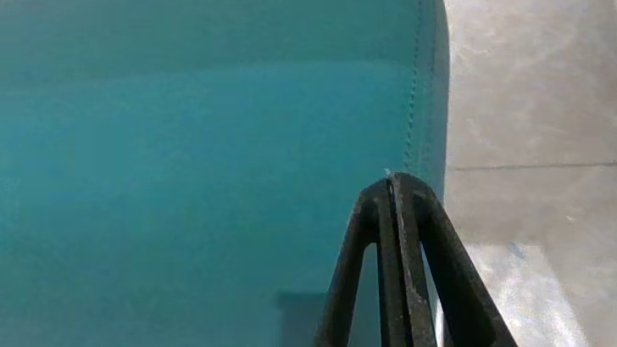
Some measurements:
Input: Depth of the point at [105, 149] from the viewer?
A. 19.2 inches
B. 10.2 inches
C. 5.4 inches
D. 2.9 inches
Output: B
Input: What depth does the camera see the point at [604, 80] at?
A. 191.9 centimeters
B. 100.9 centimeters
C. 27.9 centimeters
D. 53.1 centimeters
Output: B
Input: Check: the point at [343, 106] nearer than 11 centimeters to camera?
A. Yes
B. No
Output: B
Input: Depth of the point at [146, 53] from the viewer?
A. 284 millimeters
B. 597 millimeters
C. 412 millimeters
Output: A
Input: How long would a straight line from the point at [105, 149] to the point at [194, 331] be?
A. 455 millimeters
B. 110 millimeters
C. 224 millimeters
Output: B
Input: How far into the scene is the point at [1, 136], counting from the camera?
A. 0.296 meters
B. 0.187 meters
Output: A
